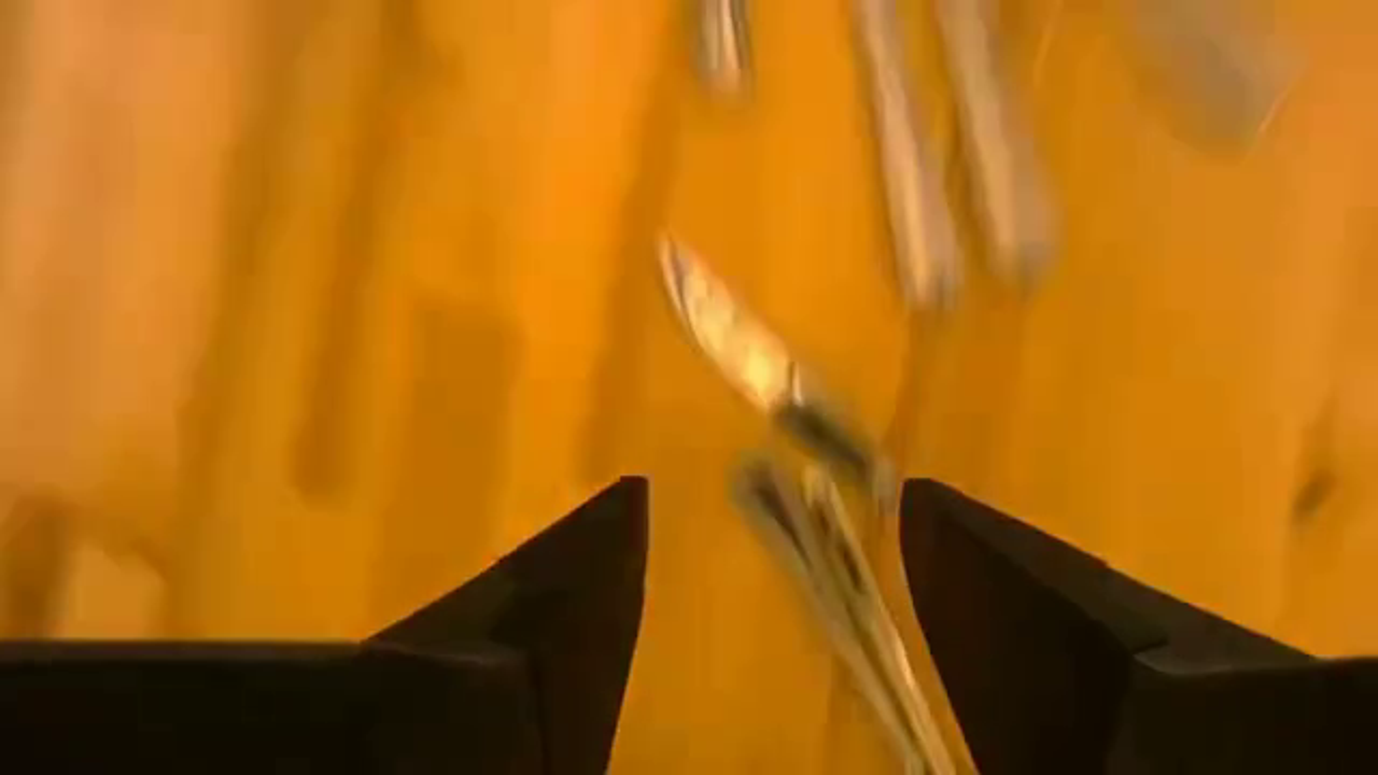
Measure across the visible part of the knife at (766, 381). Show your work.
Real size: about 2.1 cm
Edge pixels: (749, 399), (790, 358)
Size in pixels = sqrt((790 - 749)^2 + (399 - 358)^2) = 58 px
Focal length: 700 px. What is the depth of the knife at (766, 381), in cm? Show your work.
Depth = focal length * real size / size in pixels = 700 * 2.1 / 58 = 25.3 cm
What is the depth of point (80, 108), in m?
0.28
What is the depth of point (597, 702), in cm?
7.8
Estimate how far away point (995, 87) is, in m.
0.24
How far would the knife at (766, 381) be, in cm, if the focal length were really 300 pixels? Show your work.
Depth = focal length * real size / size in pixels = 300 * 2.1 / 58 = 10.9 cm
